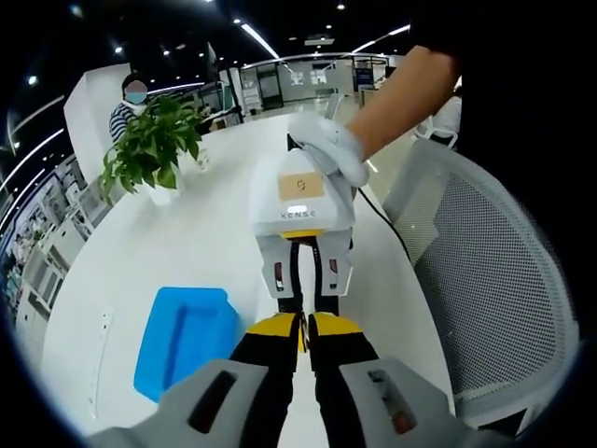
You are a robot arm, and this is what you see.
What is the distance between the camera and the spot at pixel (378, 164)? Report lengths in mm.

2404

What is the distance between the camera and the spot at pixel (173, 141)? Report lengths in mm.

428

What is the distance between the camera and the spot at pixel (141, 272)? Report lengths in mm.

324

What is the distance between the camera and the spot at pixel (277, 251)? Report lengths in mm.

173

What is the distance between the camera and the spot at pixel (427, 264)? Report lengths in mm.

271

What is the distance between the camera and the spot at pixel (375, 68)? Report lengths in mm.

3945

